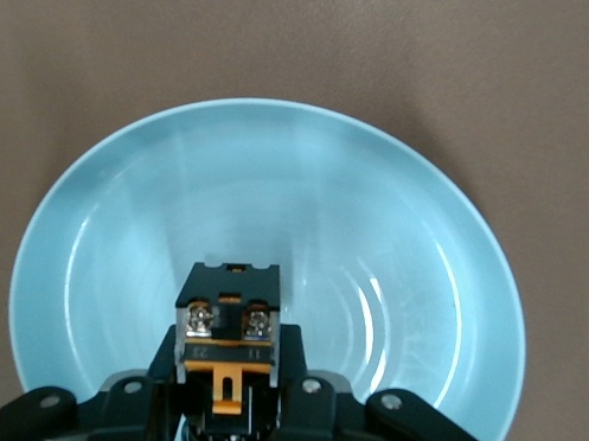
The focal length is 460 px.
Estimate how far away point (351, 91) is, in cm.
15.8
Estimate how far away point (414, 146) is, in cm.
16.0
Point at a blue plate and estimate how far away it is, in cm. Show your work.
Location: (398, 289)
Opposite edges: (26, 232), (516, 290)
Span in the image = sqrt((516 - 26)^2 + (290 - 232)^2) = 493 px
True span: about 16.7 cm
Depth = focal length * true span / span in the image = 460 * 16.7 / 493 = 15.6 cm
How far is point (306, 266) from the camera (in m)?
0.171
